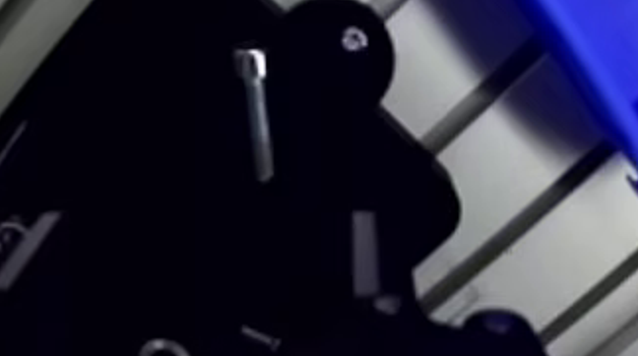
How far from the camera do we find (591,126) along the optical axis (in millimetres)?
275

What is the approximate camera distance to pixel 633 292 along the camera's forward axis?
0.992 ft

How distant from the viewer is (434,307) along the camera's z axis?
0.308m

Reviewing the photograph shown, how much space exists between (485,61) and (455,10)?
0.022 metres

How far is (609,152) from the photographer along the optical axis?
11.10 inches

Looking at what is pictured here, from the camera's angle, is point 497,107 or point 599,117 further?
point 497,107

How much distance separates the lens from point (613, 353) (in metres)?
0.305

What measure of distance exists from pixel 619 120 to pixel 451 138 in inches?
3.37

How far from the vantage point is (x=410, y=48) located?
26.6cm

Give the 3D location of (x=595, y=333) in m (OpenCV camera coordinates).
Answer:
(0.121, 0.069, 0.310)

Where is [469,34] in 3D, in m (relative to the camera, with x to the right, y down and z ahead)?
(0.054, -0.051, 0.264)

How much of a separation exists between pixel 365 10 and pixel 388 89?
2.9cm

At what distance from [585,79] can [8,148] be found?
0.687 ft

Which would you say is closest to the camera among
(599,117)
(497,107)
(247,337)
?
(599,117)

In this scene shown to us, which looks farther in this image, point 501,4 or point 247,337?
point 247,337

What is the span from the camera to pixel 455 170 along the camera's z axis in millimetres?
284

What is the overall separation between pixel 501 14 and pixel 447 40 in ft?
0.070

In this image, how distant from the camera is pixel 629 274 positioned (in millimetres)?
300

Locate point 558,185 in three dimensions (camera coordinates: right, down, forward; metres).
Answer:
(0.095, 0.003, 0.291)

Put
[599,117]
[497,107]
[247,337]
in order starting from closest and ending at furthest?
[599,117] < [497,107] < [247,337]

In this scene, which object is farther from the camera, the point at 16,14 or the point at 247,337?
the point at 247,337

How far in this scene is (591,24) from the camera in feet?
0.846

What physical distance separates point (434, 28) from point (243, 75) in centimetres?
7.0
